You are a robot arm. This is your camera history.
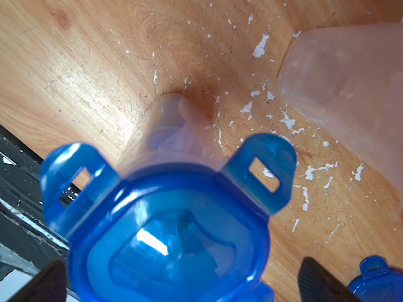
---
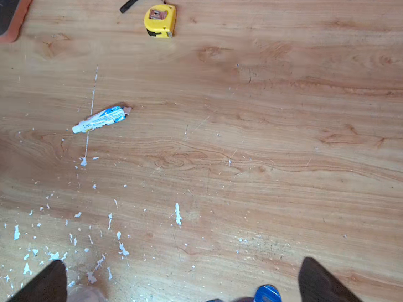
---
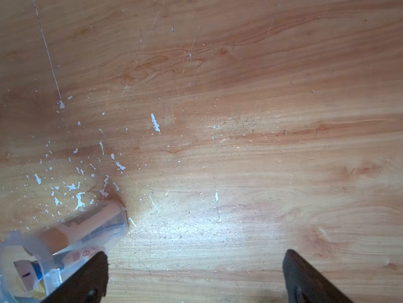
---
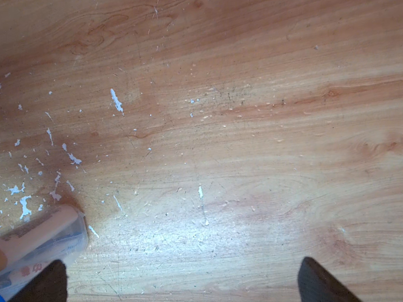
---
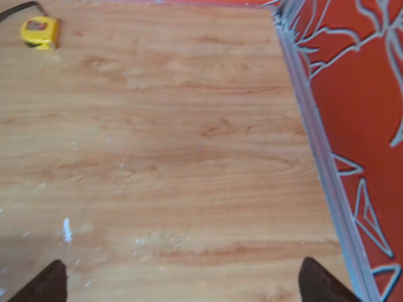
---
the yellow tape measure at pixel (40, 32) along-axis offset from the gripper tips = 371 mm.
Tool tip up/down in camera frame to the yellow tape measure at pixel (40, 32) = Up.
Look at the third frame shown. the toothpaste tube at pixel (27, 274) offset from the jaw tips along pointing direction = 41 mm.
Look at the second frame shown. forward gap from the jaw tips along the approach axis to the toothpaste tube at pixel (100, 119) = 296 mm.
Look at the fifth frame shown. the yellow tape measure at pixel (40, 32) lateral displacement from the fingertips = Left: 247 mm.
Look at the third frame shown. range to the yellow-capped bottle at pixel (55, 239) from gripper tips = 185 mm.
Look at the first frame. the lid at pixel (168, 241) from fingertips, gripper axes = Left: 7 mm / up: 11 mm / forward: 4 mm.
